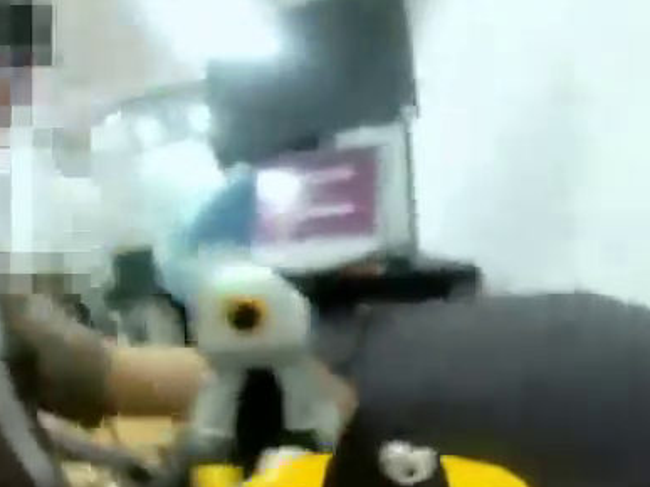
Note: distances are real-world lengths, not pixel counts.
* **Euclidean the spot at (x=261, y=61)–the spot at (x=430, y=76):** 112.7 cm.
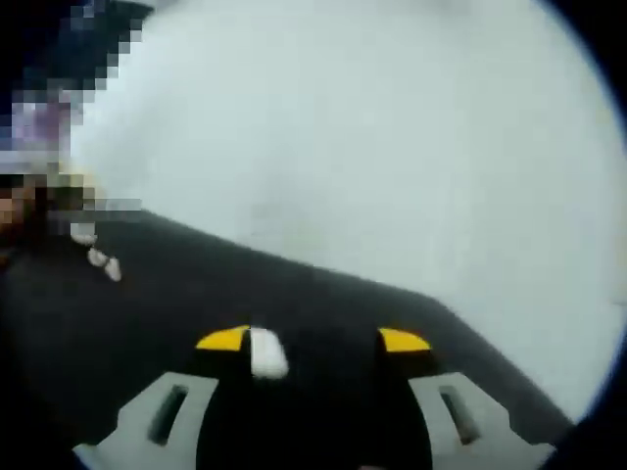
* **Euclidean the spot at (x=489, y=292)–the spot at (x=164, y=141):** 115.8 cm.
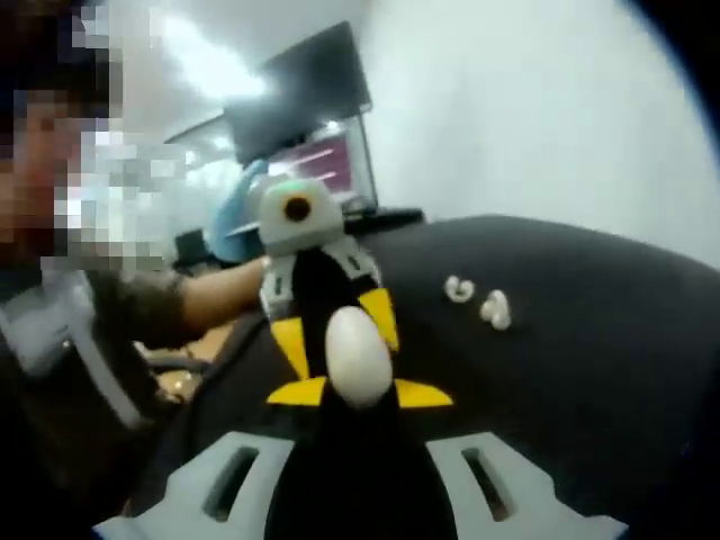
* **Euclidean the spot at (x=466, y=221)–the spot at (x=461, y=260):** 41.7 cm.
